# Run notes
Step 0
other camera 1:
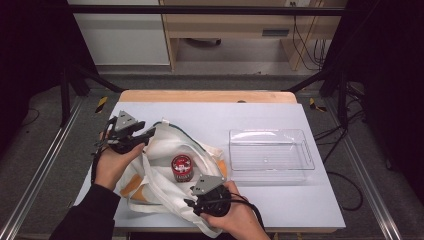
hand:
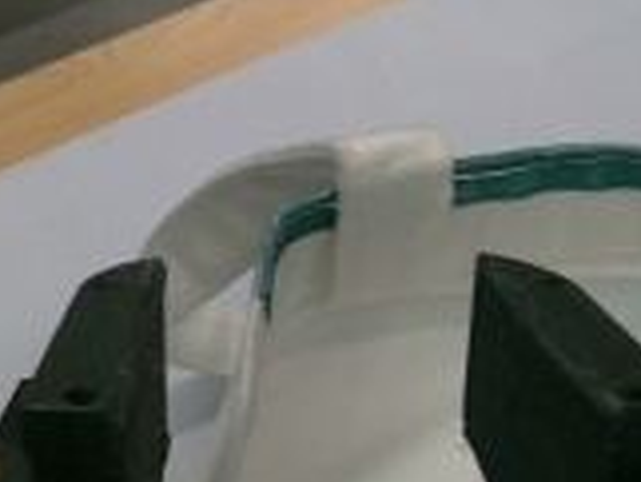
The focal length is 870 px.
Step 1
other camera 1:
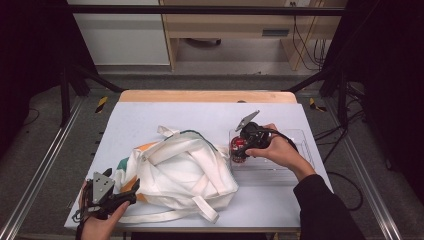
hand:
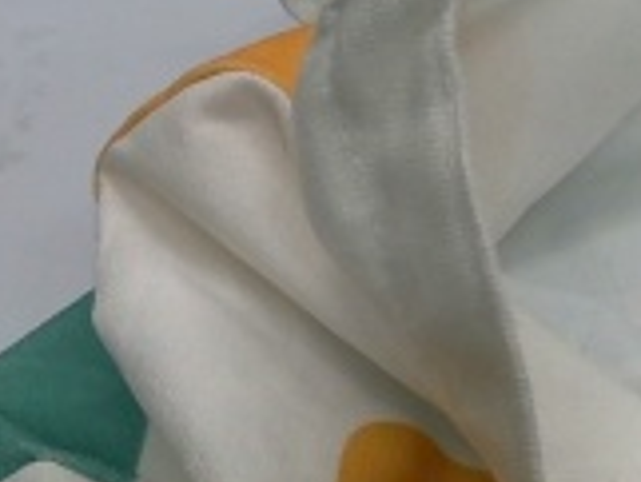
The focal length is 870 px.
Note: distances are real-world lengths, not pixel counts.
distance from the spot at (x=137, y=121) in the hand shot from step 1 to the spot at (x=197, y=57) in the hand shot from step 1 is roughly 144 millimetres
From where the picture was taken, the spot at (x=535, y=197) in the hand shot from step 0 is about 179 millimetres away.
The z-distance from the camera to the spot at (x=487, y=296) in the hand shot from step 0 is 97 millimetres.
